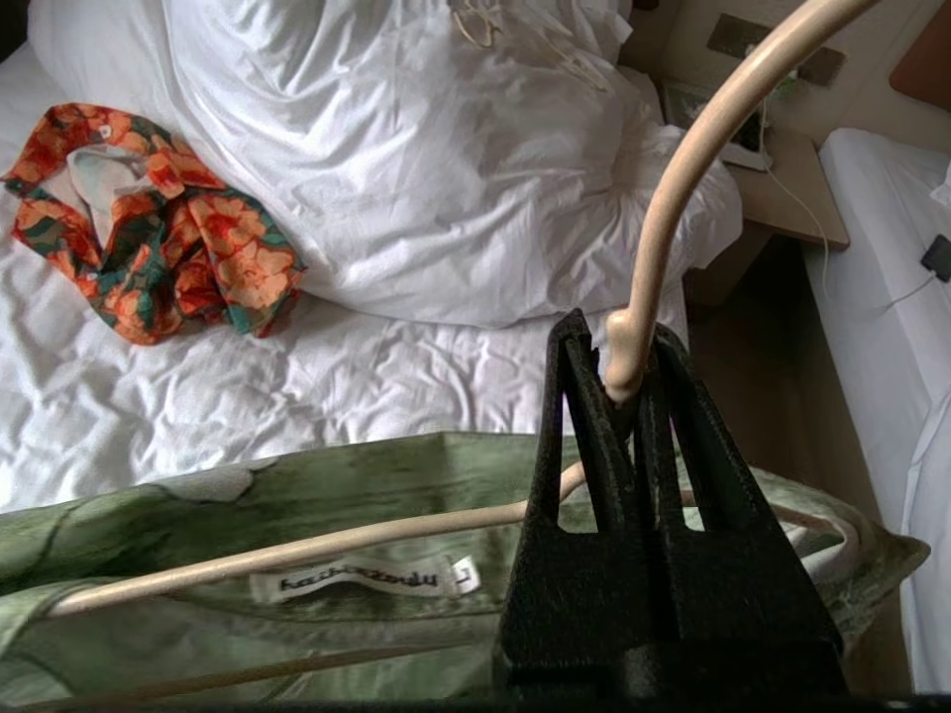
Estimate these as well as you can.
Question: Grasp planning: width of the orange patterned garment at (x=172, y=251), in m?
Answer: 0.231 m or so.

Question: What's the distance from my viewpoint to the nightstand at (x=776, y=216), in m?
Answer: It's roughly 1.529 m from the lens.

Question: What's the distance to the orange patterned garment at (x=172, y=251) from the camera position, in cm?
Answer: Around 78.9 cm.

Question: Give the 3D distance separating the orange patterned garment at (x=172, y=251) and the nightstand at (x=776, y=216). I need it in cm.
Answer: Straight line: 125.1 cm.

